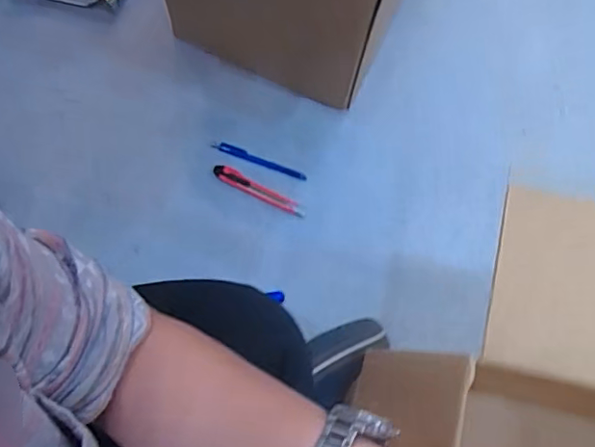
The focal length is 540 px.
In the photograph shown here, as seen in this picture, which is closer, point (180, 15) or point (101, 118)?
point (180, 15)

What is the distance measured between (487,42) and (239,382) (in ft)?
2.230

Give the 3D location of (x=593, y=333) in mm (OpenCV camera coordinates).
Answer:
(225, 84, 411)

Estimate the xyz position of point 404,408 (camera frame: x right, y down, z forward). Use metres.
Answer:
(0.089, 0.154, 0.448)

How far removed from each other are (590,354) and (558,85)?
1.783 feet

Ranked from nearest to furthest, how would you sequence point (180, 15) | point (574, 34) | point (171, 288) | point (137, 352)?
point (137, 352) < point (171, 288) < point (180, 15) < point (574, 34)

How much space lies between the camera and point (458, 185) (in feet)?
2.437

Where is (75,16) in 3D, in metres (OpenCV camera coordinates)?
(-0.331, -0.308, 0.804)

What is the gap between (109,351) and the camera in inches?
14.03

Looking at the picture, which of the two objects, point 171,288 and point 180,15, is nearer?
point 171,288

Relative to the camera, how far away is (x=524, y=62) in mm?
822

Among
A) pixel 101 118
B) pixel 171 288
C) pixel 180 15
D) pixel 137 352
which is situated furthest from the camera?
pixel 101 118

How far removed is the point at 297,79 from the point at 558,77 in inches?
15.90

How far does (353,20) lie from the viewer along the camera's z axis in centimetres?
58.6

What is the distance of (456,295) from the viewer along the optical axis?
2.228 feet

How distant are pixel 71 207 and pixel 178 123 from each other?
0.186m

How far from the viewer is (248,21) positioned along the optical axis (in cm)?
64.5

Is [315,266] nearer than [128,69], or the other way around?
[315,266]

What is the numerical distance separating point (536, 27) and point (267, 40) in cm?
45.4

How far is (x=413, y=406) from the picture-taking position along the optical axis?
1.448 ft

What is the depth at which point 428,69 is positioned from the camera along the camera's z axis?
797mm

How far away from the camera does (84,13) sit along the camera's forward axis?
0.805 meters

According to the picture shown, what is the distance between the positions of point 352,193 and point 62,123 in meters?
0.428
